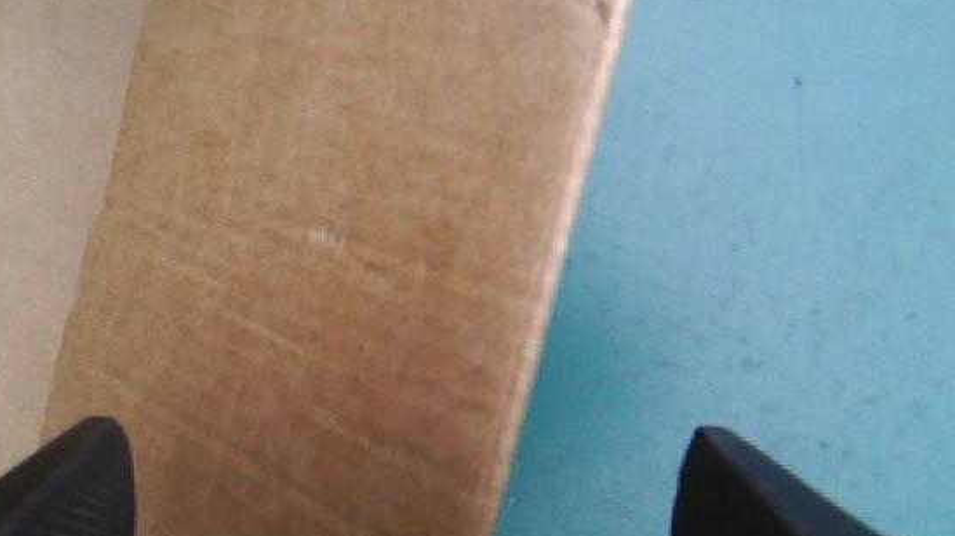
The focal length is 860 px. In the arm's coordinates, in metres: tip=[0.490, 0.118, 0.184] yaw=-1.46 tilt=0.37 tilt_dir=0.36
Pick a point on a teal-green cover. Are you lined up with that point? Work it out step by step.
Teal-green cover: pixel (781, 194)
Spot straight below the gripper: (406, 483)
Offset right in the picture ≈ 0.083 m
Offset up in the picture ≈ 0.049 m
Picture right, in the arm's axes = (cos(yaw), sin(yaw)) = (cos(-1.46), sin(-1.46)) = (0.111, -0.994)
Picture up, in the arm's axes = (-sin(yaw), cos(yaw)) = (0.994, 0.111)
Move = offset right × picture right + offset up × picture up = 0.083 × (0.111, -0.994) + 0.049 × (0.994, 0.111) = (0.058, -0.077) m
Goal = tip + move = (0.490, 0.118) + (0.058, -0.077) = (0.548, 0.041) m
Distance to move = √(0.058² + (-0.077)²) = 0.096 m
Lined up (within 0.02 m)? 0.096 ≥ 0.02, so no
